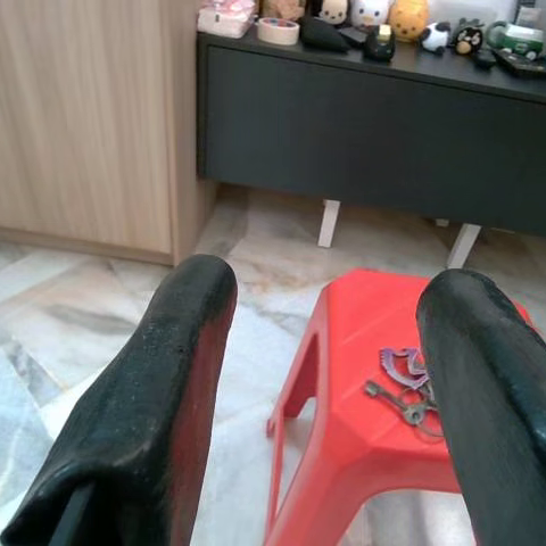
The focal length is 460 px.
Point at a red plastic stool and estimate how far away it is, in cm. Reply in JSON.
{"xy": [363, 454], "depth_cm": 43.1}
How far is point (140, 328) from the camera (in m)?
0.074
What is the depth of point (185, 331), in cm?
7.2
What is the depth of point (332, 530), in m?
0.521
